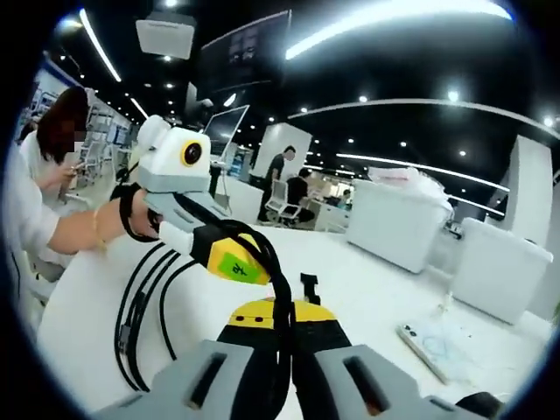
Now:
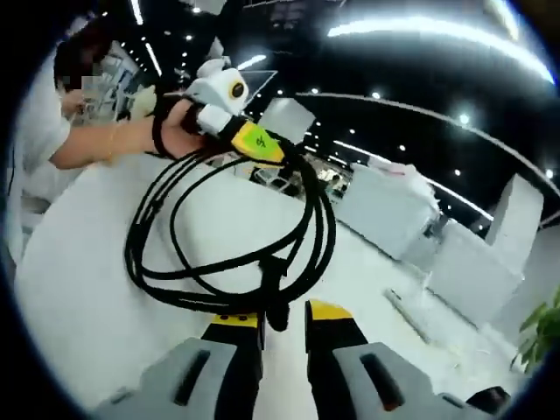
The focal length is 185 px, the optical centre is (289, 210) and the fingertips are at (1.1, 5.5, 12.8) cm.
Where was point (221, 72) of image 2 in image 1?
[169, 137]
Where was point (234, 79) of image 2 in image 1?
[183, 141]
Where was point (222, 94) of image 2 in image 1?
[171, 169]
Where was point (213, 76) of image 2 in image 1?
[159, 148]
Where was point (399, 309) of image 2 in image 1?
[413, 348]
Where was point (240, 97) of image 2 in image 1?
[199, 160]
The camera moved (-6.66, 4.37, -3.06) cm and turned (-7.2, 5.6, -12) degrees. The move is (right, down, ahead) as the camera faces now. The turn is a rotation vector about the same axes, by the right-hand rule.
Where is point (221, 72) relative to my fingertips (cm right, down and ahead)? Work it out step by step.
In image 1: (169, 137)
Lens distortion: too large to triangulate
Estimated depth ≈ 18.1 cm
Right of the camera ≈ -9.0 cm
Down from the camera ≈ -18.3 cm
Offset = (right, down, depth) - fingertips = (-9.0, -18.3, 18.1) - (1.1, 5.5, 12.8) = (-10.1, -23.8, 5.3) cm
Between the fingers? no
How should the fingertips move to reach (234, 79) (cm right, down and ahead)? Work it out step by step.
In image 1: (183, 141)
Lens distortion: too large to triangulate
Estimated depth ≈ 19.0 cm
Right of the camera ≈ -7.3 cm
Down from the camera ≈ -17.3 cm
Offset = (right, down, depth) - fingertips = (-7.3, -17.3, 19.0) - (1.1, 5.5, 12.8) = (-8.4, -22.8, 6.2) cm
Between the fingers? no
